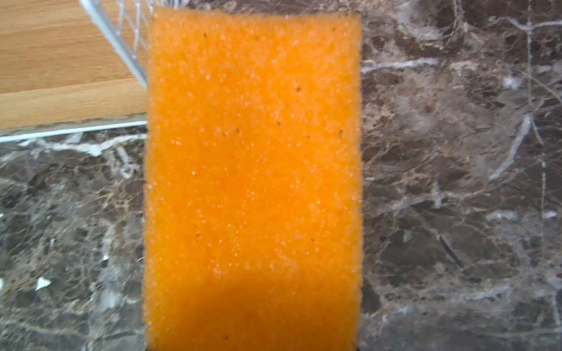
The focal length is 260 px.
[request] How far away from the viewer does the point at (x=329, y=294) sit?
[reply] 0.076 metres
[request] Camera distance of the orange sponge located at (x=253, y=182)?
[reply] 0.080 metres
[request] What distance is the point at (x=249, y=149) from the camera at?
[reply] 0.082 metres
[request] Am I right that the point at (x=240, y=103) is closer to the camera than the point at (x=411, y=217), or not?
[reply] yep
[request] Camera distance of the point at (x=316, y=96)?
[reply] 0.087 metres
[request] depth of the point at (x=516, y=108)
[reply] 0.166 metres
